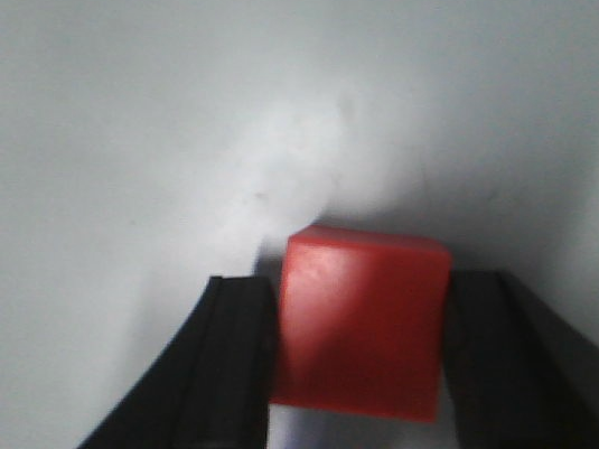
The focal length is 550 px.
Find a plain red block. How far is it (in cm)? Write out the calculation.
Position in the image: (362, 302)
Endpoints: (279, 314), (441, 330)
Size in pixels = sqrt((441 - 279)^2 + (330 - 314)^2) = 163 px
Actual size: about 3.2 cm
Distance from the camera = focal length * actual size / size in pixels = 550 * 3.2 / 163 = 10.8 cm
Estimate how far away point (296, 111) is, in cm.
16.0
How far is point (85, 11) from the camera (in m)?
0.165
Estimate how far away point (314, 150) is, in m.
0.159
